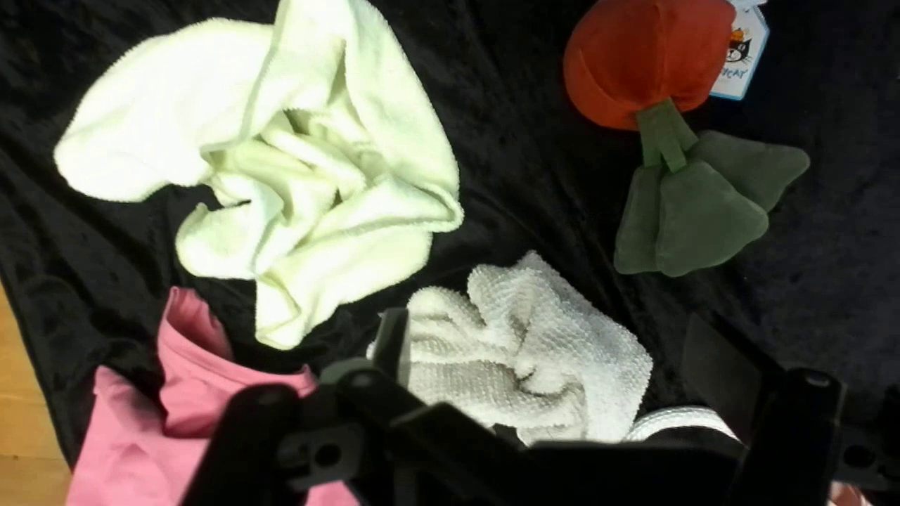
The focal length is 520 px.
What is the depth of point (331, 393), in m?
0.113
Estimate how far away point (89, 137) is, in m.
0.350
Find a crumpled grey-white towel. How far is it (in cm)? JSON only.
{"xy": [521, 351], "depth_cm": 31.0}
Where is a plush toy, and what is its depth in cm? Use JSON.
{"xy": [650, 59], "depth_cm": 25.2}
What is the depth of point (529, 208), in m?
0.347
